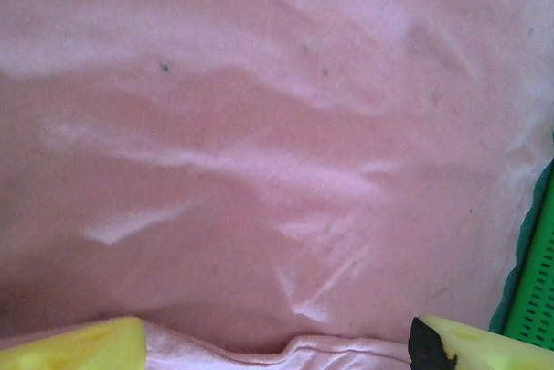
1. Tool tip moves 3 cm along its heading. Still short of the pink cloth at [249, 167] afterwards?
Yes.
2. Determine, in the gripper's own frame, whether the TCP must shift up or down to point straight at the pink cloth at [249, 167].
Up.
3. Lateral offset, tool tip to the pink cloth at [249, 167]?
1.1 cm left.
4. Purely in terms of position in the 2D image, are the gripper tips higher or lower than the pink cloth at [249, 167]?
Lower.
